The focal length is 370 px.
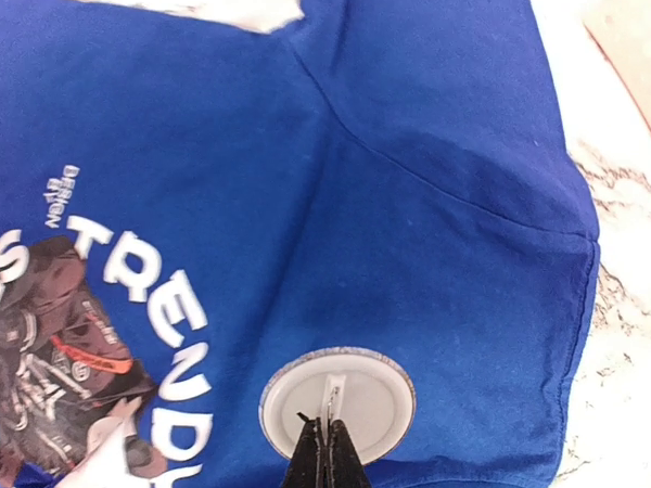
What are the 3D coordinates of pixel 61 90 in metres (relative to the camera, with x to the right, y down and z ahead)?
(-0.158, -0.092, 0.169)

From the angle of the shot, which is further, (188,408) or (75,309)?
(75,309)

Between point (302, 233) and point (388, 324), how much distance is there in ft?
0.187

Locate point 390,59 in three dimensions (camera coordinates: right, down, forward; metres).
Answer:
(0.034, -0.095, 0.173)

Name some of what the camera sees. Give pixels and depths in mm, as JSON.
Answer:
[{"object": "round white disc", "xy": [367, 393], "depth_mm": 92}]

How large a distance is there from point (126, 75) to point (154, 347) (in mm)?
147

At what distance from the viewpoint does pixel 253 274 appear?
0.148 m

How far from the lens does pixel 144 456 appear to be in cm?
13.2

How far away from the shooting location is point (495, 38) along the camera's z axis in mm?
179

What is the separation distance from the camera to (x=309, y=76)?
15.5cm

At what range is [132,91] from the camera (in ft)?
0.556

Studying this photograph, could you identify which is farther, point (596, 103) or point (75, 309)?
point (596, 103)

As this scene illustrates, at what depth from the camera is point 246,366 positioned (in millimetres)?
152

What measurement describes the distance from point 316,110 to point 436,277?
0.305 feet

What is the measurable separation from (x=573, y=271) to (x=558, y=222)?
2.6 cm

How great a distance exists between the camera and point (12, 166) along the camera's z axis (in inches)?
6.52

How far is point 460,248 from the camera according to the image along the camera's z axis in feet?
0.548

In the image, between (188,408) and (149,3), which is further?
(149,3)
